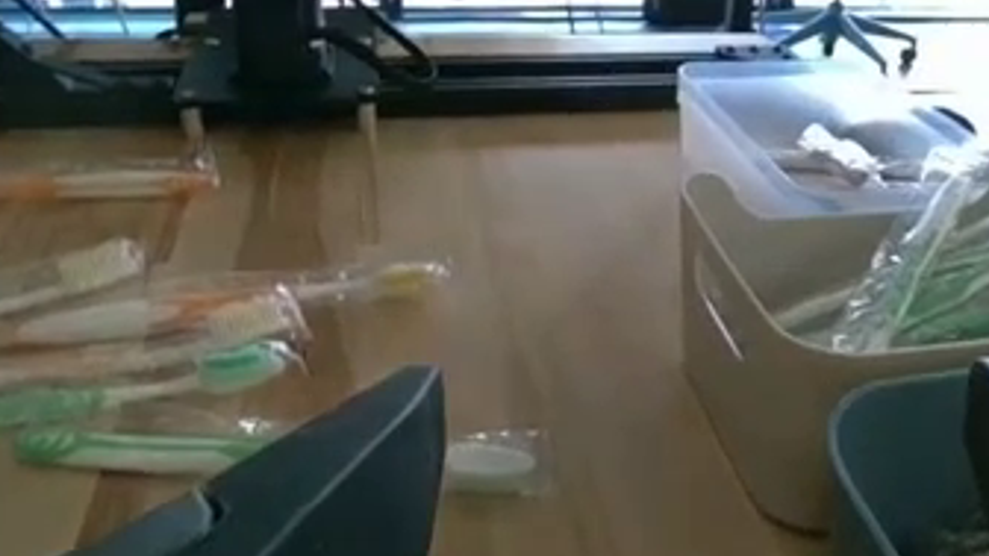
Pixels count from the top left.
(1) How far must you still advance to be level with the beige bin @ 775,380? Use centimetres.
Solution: 17.1 centimetres
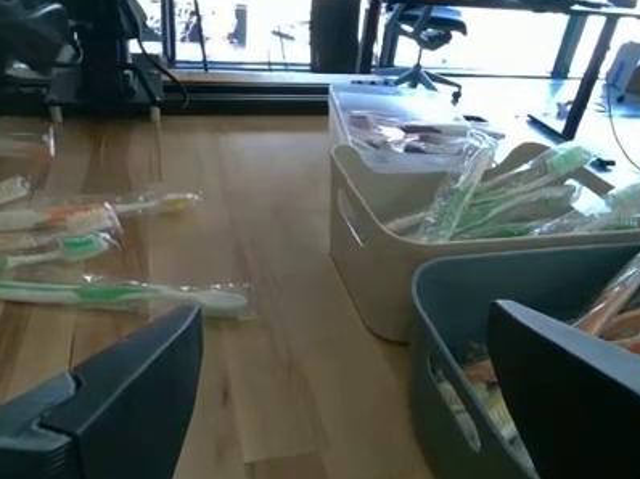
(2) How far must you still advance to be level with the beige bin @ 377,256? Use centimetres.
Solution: 18.1 centimetres
